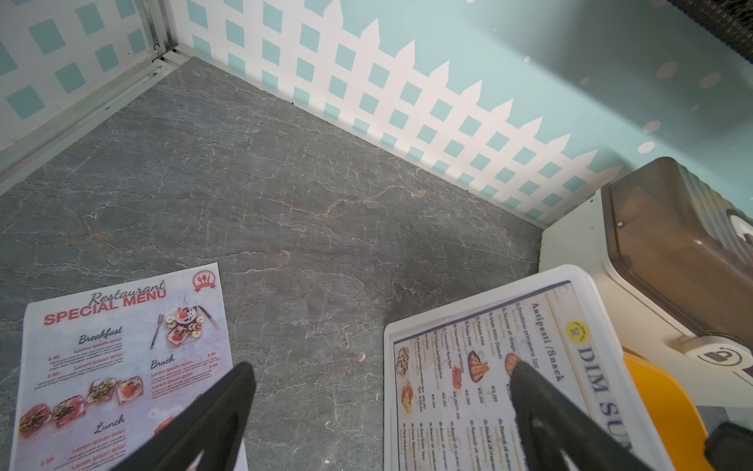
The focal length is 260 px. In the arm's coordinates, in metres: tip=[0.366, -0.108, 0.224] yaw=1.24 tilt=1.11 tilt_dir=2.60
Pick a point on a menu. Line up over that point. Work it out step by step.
Menu: pixel (126, 349)
Going straight down, the gripper lands at: (296, 404)
Offset right in the image ≈ -0.154 m
Offset up in the image ≈ 0.038 m
Image right, in the arm's axes = (cos(yaw), sin(yaw)) = (cos(1.24), sin(1.24)) = (0.325, 0.946)
Image up, in the arm's axes = (-sin(yaw), cos(yaw)) = (-0.946, 0.325)
Move = offset right · image right + offset up · image up = -0.154 · (0.325, 0.946) + 0.038 · (-0.946, 0.325) = (-0.086, -0.133) m
Target = tip + move = (0.366, -0.108) + (-0.086, -0.133) = (0.280, -0.241) m
Length of the move = √((-0.086)² + (-0.133)²) = 0.158 m
Lined up before the move (within 0.02 m)? 0.158 ≥ 0.02, so no
